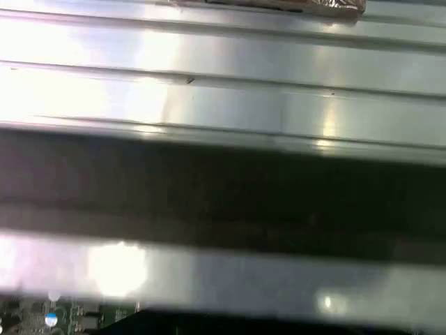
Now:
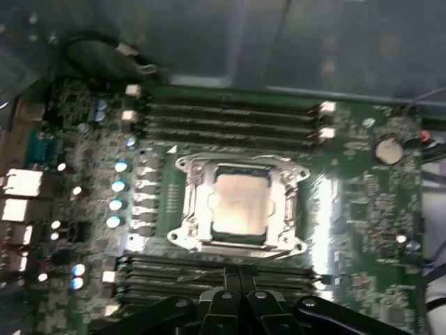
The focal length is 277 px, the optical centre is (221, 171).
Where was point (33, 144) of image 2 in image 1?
out of view
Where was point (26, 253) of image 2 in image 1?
out of view
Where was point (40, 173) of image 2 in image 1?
out of view
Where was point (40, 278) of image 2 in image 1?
out of view
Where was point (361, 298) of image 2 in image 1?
out of view
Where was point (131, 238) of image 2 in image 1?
out of view
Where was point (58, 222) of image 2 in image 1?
out of view
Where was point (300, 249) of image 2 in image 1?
out of view
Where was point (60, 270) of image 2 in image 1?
out of view
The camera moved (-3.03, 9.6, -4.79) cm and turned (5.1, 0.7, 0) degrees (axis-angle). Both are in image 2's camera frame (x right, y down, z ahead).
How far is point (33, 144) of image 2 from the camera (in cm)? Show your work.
In image 1: out of view, so can't triangulate
Depth by eye ≈ 21.0 cm
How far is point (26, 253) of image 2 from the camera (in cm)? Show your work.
In image 1: out of view, so can't triangulate
Depth by eye ≈ 19.3 cm
